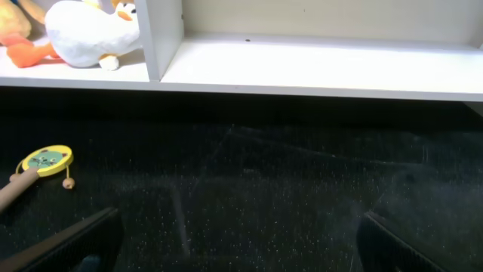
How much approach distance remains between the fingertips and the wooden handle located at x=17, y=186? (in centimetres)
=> 12.6
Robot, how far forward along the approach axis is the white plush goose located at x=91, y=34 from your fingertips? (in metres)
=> 0.228
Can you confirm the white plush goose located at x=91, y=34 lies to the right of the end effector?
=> no
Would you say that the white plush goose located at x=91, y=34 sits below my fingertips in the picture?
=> no
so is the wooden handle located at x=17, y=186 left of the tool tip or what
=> yes
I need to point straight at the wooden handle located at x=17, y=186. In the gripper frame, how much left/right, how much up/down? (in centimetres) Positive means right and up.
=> (-23.7, -9.3)
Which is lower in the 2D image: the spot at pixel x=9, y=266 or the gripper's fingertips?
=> the spot at pixel x=9, y=266
